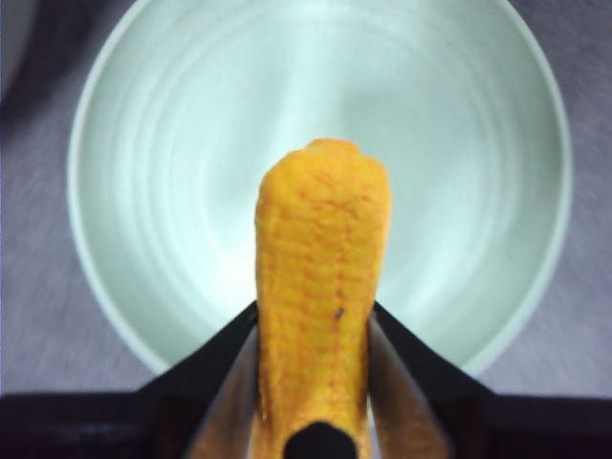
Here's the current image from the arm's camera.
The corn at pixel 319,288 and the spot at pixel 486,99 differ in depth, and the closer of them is the corn at pixel 319,288.
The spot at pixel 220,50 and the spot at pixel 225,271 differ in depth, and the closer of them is the spot at pixel 220,50.
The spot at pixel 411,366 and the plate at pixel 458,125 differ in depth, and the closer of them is the spot at pixel 411,366.
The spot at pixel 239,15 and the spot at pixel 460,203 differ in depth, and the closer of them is the spot at pixel 239,15.
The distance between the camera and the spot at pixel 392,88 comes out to 0.19 metres.
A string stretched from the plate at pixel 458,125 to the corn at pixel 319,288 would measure 0.13 metres.
